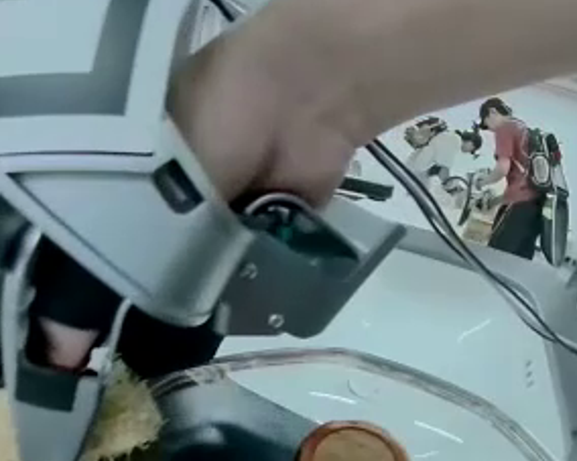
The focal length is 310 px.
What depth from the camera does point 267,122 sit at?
0.337 feet

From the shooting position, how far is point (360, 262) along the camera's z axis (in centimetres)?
12.3

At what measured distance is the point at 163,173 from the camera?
0.082 metres

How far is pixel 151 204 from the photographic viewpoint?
8.0 cm

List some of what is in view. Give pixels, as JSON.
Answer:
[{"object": "scrubber", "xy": [47, 445]}]

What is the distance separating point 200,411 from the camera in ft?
0.542

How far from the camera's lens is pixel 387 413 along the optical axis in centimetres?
16.4

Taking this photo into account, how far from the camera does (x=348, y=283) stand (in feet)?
0.398

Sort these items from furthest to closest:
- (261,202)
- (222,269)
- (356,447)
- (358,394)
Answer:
(358,394) > (261,202) > (222,269) > (356,447)

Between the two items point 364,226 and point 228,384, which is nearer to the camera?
point 364,226

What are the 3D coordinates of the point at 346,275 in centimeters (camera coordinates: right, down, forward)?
(2.3, 1.7, 12.1)

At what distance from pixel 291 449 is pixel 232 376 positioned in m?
0.071

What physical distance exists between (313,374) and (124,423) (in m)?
0.126

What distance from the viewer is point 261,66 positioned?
9.3 centimetres

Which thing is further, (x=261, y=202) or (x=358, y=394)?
(x=358, y=394)

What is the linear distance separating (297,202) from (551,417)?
24.5cm

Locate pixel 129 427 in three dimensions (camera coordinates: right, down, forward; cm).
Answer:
(-8.1, 8.6, 12.0)

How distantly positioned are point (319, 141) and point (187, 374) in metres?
0.169
